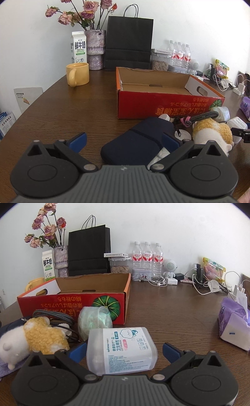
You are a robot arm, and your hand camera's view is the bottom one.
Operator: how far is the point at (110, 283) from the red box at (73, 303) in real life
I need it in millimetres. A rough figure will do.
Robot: The actual distance between the red box at (73, 303) and the point at (110, 283) is close to 224 millimeters.
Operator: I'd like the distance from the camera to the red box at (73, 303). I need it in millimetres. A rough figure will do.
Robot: From the viewpoint of this photo, the red box at (73, 303) is 220 millimeters away.
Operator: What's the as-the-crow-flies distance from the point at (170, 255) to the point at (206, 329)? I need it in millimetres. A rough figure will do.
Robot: The vector from the point at (170, 255) to the point at (206, 329) has a length of 563 millimeters.
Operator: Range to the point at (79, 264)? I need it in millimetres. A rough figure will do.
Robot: The depth of the point at (79, 264) is 595 millimeters.
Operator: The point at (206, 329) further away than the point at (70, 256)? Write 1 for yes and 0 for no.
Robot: 0
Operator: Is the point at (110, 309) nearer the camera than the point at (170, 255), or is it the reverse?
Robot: Depth-wise, of the point at (110, 309) and the point at (170, 255), the nearer is the point at (110, 309).
